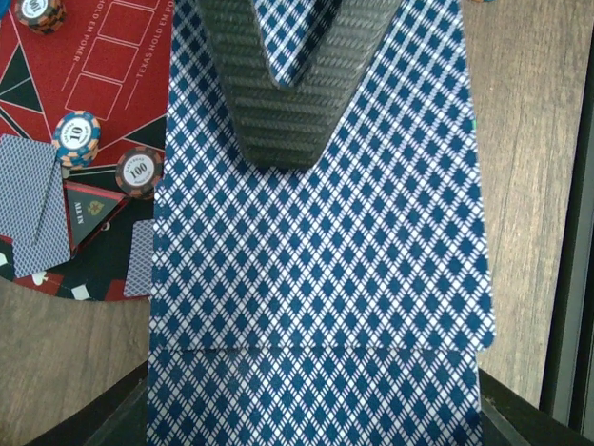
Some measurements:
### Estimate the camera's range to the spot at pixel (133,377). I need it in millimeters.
72 mm.

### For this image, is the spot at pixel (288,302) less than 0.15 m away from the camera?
Yes.

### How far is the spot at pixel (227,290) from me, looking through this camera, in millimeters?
Its depth is about 72 mm.

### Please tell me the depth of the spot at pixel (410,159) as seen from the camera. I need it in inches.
That's 2.8 in.

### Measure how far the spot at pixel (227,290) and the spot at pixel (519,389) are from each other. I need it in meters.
Roughly 0.255 m in a straight line.

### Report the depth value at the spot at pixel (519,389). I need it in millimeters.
The spot at pixel (519,389) sits about 243 mm away.

